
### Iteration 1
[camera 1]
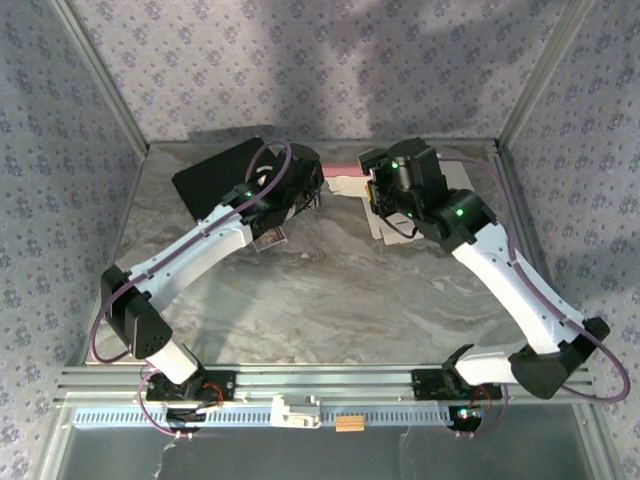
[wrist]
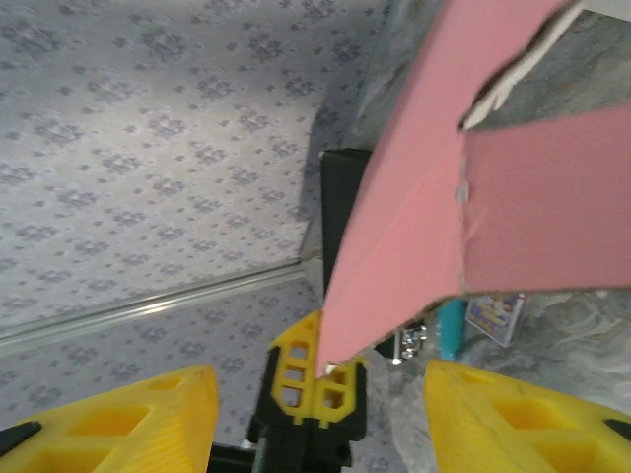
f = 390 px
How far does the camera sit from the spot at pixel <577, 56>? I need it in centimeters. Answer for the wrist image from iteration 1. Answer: 33.9 centimetres
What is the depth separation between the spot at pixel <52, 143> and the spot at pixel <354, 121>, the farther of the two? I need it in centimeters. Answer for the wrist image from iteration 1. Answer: 15.9 centimetres

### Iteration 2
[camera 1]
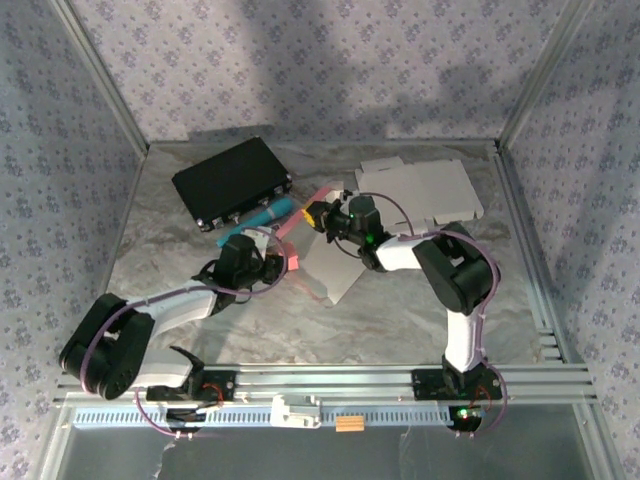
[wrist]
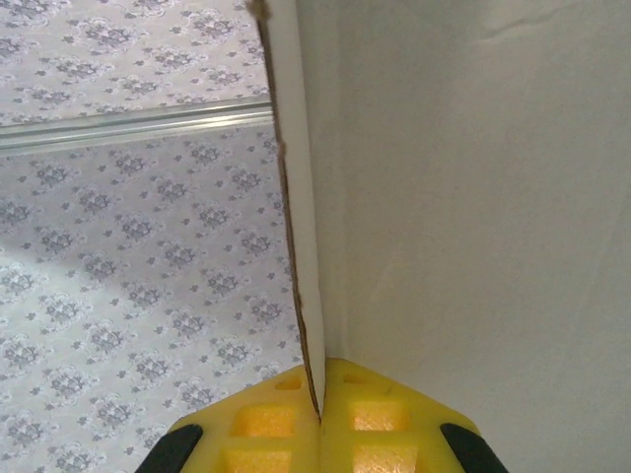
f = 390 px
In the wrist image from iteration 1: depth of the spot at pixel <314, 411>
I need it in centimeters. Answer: 17.5 centimetres

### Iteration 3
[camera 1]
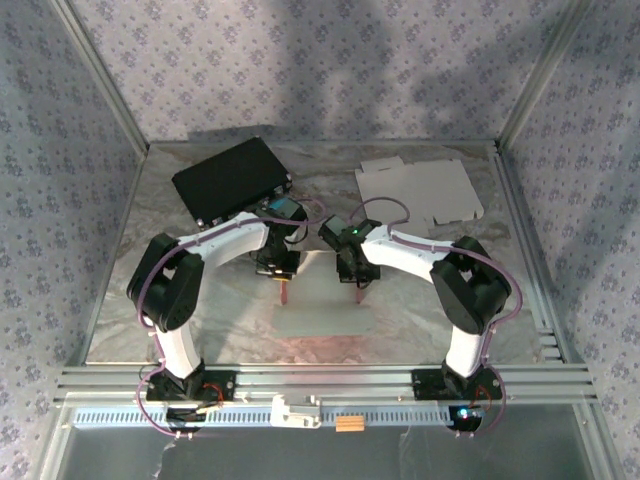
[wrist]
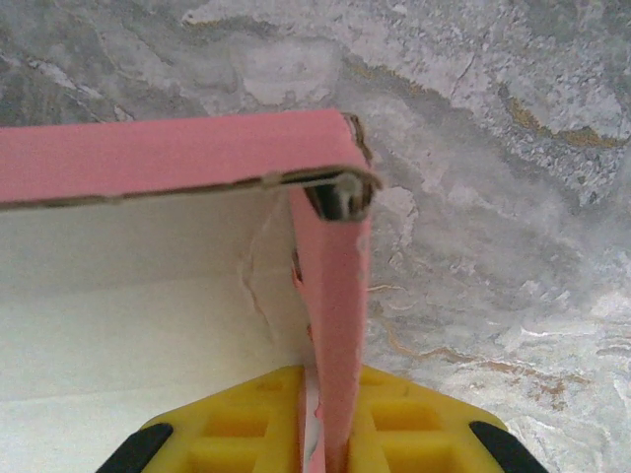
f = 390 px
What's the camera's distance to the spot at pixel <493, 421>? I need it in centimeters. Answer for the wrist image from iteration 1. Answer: 6.4 centimetres
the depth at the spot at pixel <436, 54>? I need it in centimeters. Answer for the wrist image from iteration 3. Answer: 9.6 centimetres
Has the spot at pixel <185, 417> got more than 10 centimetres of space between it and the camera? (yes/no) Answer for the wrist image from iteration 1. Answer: no
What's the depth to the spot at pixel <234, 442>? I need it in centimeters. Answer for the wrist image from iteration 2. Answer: 6.1 centimetres
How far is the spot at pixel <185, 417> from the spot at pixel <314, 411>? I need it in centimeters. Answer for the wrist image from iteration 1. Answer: 11.5 centimetres
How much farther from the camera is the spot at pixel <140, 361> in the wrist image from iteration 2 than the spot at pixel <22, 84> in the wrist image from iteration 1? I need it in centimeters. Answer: 19.2 centimetres
